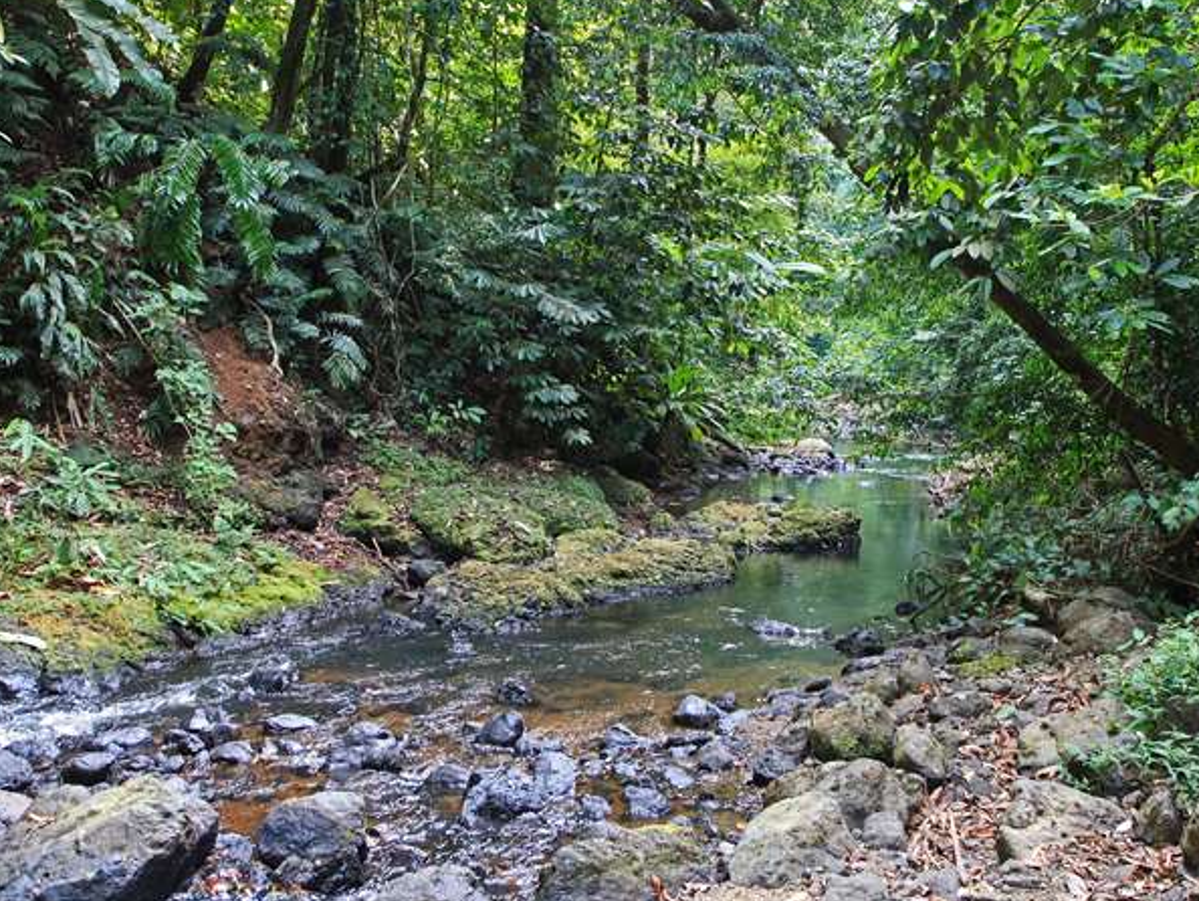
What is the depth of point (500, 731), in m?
5.39
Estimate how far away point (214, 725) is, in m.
5.36
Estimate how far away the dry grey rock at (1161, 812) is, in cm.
333.5
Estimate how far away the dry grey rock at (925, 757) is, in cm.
436.3
